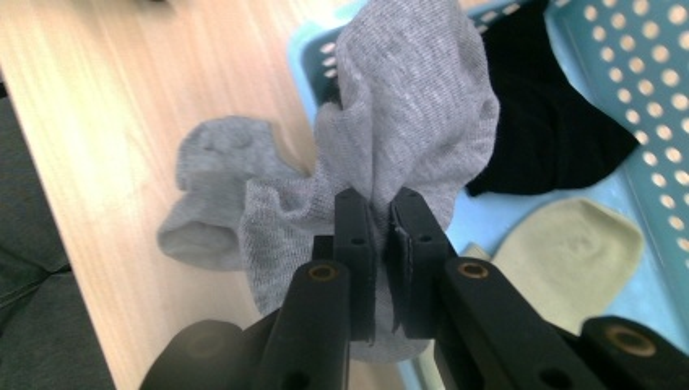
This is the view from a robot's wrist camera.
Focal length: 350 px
please estimate depth for point (195,62)
Measure in cm. Say it as you would aloud.
twenty-six centimetres

Can you tell if point (153,31) is closer to the camera than point (65,259)? Reply YES or NO.
YES

Next, the distance between point (65,259) and point (502,28). Measure in cm. Say it as you would aloud.
forty-eight centimetres

How far apart, point to point, are point (96,182) and point (195,62)? Measure in cm. Say it as you would aloud.
eleven centimetres

How far are point (111,262) and point (153,31) from each other? Measure in cm. Say it as you would aloud.
seventeen centimetres

Distance of point (210,75) from camera < 40 centimetres? Reply YES or NO.
YES

What's the distance to point (96,182) from the camera position? Measure in cm. Say it as you would aloud.
twenty-six centimetres

What's the distance to point (502,28) from the camera position? Measure in cm. Say it as you would aloud.
twenty-three centimetres

